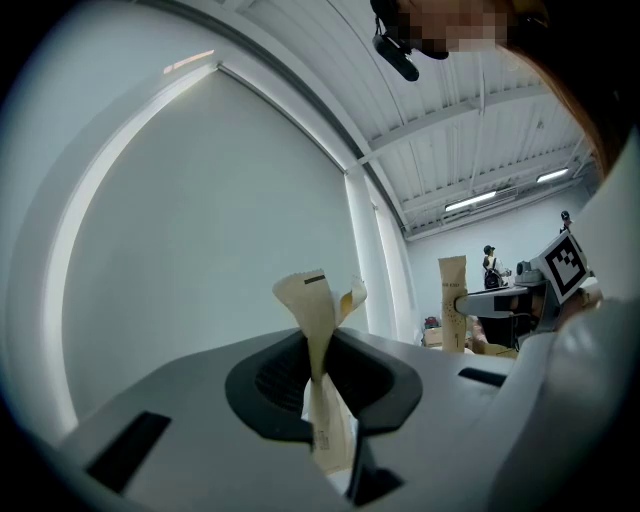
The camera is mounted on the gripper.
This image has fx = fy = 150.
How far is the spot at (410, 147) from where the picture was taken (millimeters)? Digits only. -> 1781
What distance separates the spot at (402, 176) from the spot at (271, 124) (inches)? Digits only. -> 97.2
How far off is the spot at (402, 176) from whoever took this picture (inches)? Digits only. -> 94.1
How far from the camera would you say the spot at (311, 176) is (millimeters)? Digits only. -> 1098
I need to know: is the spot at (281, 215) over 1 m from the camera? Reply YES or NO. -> NO.
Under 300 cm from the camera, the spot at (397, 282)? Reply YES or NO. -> YES.
